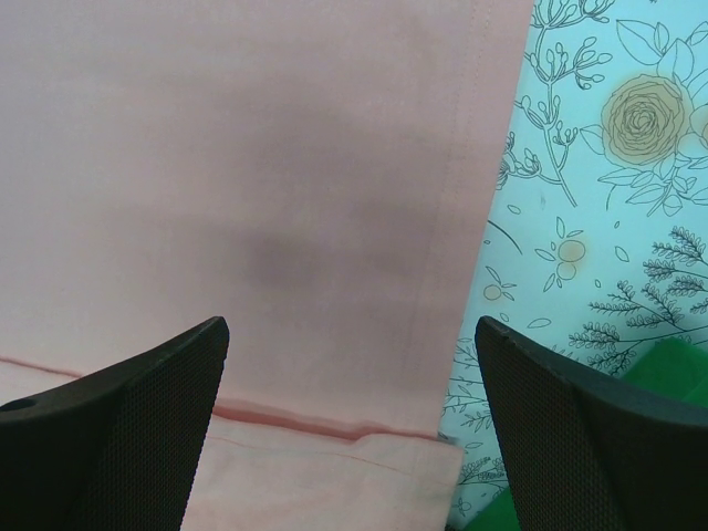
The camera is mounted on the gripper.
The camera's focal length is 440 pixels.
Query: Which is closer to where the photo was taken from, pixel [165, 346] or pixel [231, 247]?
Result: Pixel [165, 346]
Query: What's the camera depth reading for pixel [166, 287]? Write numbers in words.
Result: Two hundred twenty-one millimetres
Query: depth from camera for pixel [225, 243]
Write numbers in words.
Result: Two hundred fourteen millimetres
